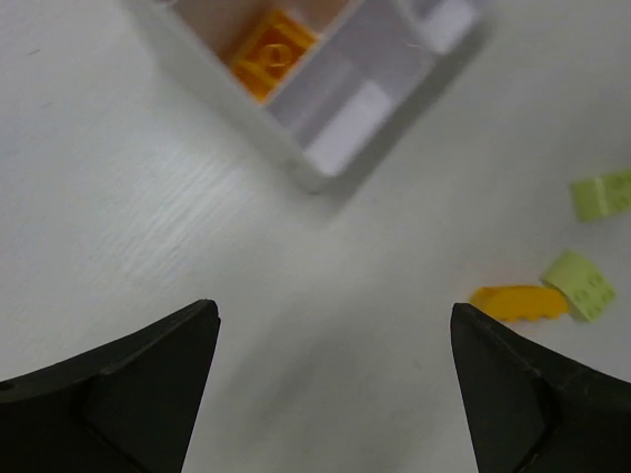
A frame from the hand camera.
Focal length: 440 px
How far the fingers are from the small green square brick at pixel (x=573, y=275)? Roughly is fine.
The small green square brick at pixel (x=573, y=275) is 0.24 meters away.
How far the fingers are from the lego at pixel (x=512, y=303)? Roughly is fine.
The lego at pixel (x=512, y=303) is 0.19 meters away.
